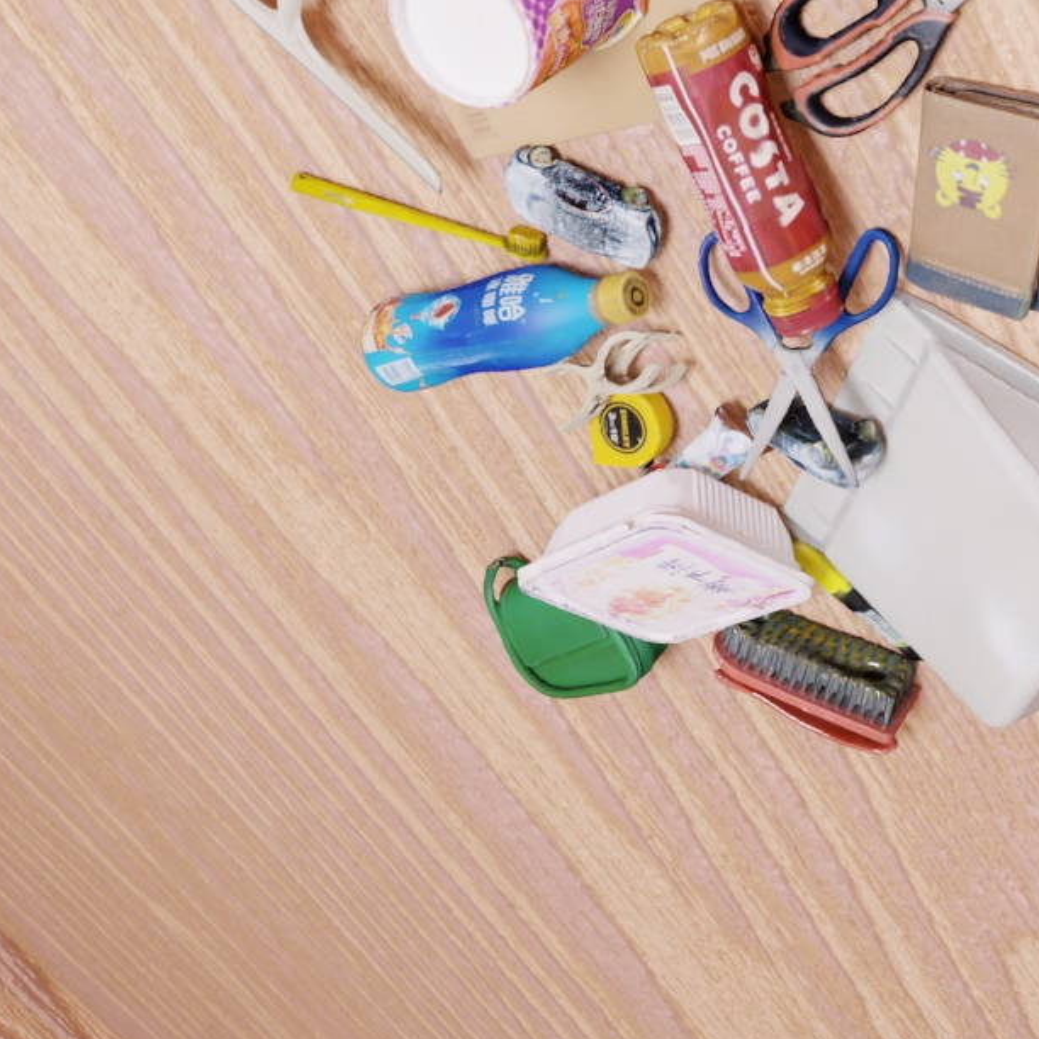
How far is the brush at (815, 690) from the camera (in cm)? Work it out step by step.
Edges: (712, 640), (910, 710)
Physical size across the view ~ 14.6 cm
Size in the image = sqrt((910 - 712)**2 + (710 - 640)**2) = 210 px
Focal length ~ 1560 px
Distance = focal length * physical size / size in the image = 1560 * 14.6 / 210 = 108.5 cm
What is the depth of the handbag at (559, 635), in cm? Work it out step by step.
Edges: (485, 572), (647, 674)
Physical size across the view ~ 14.2 cm
Size in the image = sqrt((647 - 485)**2 + (674 - 572)**2) = 191 px
Distance = focal length * physical size / size in the image = 1560 * 14.2 / 191 = 116.0 cm
